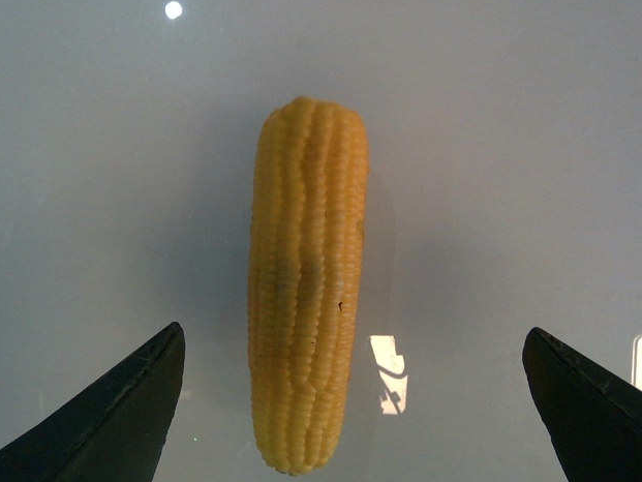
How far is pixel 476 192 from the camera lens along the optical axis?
0.210 m

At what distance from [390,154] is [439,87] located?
0.145ft

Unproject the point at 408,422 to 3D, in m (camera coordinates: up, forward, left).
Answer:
(-0.092, 0.206, -0.044)

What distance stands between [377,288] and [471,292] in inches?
1.88

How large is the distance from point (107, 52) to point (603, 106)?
0.264 m

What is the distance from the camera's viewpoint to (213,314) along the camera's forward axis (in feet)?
0.689

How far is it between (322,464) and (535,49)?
228mm

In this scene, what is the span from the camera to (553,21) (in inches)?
8.53

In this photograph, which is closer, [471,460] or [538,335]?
[538,335]

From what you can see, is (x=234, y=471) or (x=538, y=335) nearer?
(x=538, y=335)

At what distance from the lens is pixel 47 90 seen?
221 millimetres

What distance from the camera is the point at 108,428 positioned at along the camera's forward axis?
0.226ft

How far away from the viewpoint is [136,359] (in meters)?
0.084

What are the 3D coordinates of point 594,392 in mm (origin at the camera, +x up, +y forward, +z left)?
(-29, 77, -52)

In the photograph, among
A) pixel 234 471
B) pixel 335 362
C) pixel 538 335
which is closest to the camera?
pixel 538 335

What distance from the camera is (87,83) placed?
22.1 centimetres

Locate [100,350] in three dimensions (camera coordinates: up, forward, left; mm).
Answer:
(-57, 212, 115)

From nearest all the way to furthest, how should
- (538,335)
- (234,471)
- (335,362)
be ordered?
(538,335), (335,362), (234,471)

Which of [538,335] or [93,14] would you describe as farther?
[93,14]

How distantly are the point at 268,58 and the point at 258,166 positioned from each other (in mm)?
83

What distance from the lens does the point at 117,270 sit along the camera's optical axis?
8.41 inches

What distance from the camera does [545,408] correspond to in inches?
3.63

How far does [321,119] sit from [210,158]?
0.080m
